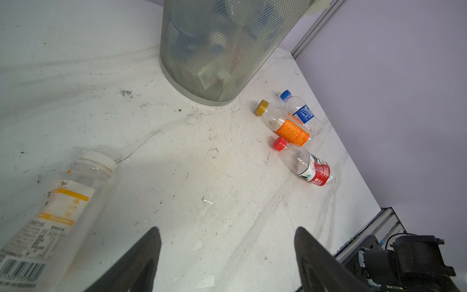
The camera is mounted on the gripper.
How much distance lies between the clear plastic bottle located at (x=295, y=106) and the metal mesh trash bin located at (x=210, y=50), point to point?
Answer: 32.2cm
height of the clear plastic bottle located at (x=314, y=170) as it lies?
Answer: 5.2cm
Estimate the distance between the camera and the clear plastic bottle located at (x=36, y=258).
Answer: 14.0cm
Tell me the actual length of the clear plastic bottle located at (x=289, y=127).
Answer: 15.8cm
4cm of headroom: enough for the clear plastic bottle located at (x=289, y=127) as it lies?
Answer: no
